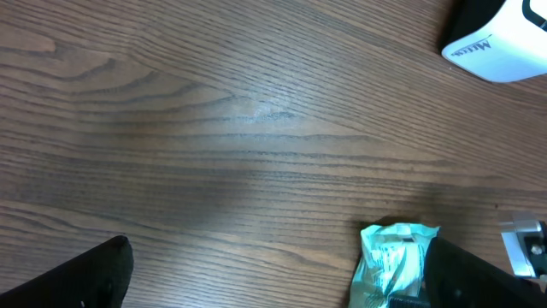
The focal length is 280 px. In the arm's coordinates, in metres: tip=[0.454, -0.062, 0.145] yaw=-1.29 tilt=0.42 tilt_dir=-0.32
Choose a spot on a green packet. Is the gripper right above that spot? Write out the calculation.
Green packet: at (396, 243)
Going straight down, the gripper lands at: (230, 174)
Gap right in the picture ≈ 0.146 m
Gap up in the picture ≈ -0.062 m
Picture right, in the arm's axes = (cos(yaw), sin(yaw)) = (cos(-1.29), sin(-1.29)) = (0.277, -0.961)
Picture up, in the arm's axes = (-sin(yaw), cos(yaw)) = (0.961, 0.277)
Move = gap right × picture right + gap up × picture up = 0.146 × (0.277, -0.961) + (-0.062) × (0.961, 0.277) = (-0.019, -0.157) m
Goal = tip + move = (0.454, -0.062) + (-0.019, -0.157) = (0.435, -0.219) m
Length of the move = √((-0.019)² + (-0.157)²) = 0.158 m
Lined up (within 0.02 m)? 0.158 ≥ 0.02, so no
